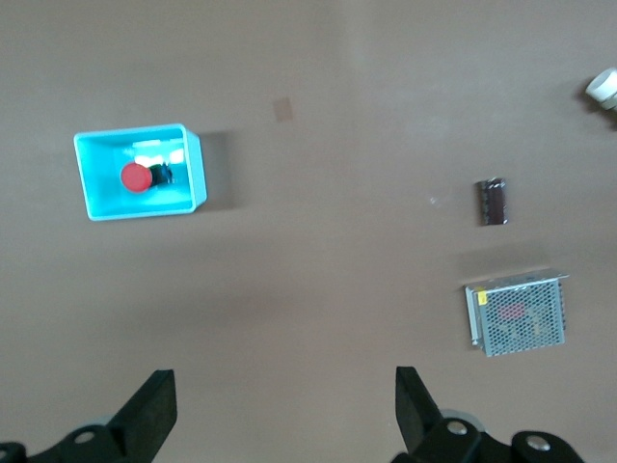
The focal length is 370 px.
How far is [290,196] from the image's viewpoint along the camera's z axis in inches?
21.08

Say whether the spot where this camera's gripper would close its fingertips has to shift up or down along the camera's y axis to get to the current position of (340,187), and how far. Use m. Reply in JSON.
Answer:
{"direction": "up", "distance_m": 0.130}

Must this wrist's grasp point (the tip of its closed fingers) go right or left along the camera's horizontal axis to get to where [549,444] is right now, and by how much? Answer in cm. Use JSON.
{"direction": "right", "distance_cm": 7.0}

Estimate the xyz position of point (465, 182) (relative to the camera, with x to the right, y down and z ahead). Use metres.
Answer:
(0.215, -0.074, 0.521)

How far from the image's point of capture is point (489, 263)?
0.540m

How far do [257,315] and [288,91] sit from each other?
0.329 meters

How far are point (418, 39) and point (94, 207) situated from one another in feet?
1.588

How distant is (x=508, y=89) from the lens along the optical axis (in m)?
0.496

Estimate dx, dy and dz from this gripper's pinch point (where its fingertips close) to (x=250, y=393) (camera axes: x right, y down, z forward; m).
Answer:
(-0.088, 0.189, 0.429)

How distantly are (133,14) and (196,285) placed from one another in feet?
1.268

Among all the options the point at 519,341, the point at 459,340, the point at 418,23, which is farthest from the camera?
the point at 459,340

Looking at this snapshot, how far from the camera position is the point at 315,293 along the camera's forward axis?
22.03 inches

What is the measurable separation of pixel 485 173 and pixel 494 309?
0.189 metres

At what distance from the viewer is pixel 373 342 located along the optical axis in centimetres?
56.9

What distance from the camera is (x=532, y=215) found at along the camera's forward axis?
1.721 feet

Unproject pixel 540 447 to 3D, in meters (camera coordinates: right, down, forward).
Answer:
(0.058, 0.053, 0.093)

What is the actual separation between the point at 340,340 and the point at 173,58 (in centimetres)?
47.0

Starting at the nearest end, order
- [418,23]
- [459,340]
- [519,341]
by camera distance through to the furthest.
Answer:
[418,23], [519,341], [459,340]

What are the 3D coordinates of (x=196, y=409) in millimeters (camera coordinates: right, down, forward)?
(-188, 282, 604)

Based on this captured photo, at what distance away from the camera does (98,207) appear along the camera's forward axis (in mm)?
499

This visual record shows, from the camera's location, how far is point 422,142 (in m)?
0.514

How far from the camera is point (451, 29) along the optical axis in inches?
19.13

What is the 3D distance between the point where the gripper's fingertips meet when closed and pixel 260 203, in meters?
0.396

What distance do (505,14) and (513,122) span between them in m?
0.136

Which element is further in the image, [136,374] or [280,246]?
[136,374]

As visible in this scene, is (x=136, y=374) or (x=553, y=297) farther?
(x=136, y=374)

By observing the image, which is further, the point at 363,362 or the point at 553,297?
the point at 363,362
